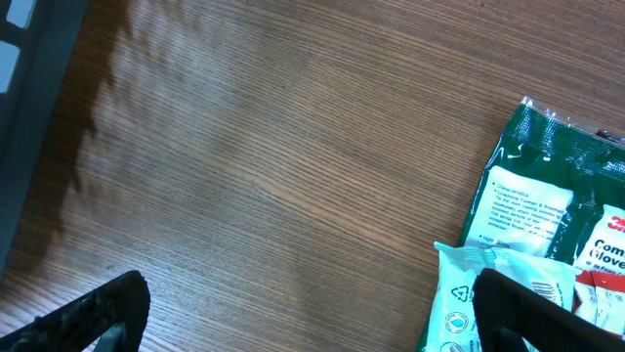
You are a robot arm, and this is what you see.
- lateral correction for the package seen at column 545, row 275 (mm; positive means right): 137
- gap fingertips the green packet seen at column 548, row 205 (mm): 183
